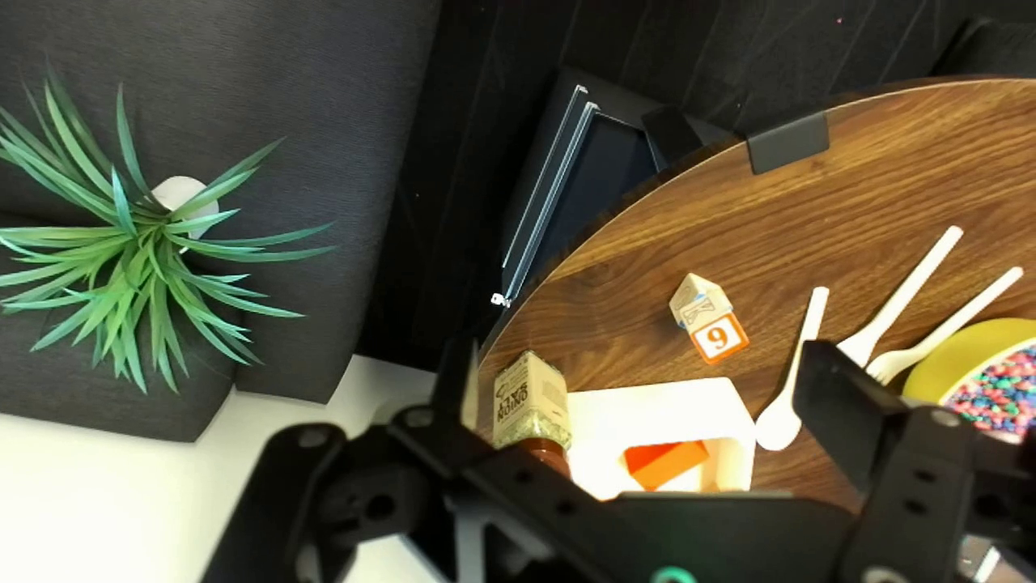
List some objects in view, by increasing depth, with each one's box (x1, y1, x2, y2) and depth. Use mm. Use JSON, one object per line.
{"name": "wooden number block", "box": [690, 313, 749, 364], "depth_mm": 402}
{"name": "spice jar", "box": [492, 351, 572, 476], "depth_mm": 408}
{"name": "yellow bowl", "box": [903, 318, 1036, 405], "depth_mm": 426}
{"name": "white plastic tray", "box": [568, 378, 755, 500], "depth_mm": 442}
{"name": "orange block", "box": [624, 441, 709, 492], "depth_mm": 474}
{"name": "green potted plant", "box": [0, 69, 332, 391], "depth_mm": 902}

